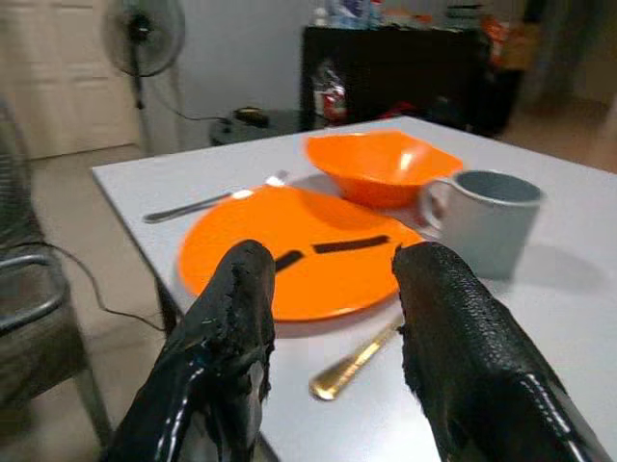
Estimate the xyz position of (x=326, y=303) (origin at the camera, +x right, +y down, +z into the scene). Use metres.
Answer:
(0.015, 0.062, 0.315)

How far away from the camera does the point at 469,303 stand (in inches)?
2.65

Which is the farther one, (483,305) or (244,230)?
(244,230)

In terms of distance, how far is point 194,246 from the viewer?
36.9cm

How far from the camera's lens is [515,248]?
1.131 ft

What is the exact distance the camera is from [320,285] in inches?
13.30

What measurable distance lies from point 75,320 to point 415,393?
2.678 ft

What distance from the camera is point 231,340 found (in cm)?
6.3

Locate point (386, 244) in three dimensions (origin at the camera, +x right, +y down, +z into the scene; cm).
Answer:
(7.9, 1.8, 39.2)

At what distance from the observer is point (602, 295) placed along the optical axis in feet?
1.19

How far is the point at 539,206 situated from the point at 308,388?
0.25 metres

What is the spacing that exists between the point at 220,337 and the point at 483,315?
0.142 ft

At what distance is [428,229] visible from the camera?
42.8 cm

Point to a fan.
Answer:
[144,29]

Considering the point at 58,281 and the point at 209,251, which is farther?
the point at 58,281

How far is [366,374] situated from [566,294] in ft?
0.74

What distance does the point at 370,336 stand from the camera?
29.7 cm

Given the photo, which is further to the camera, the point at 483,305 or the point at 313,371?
the point at 313,371
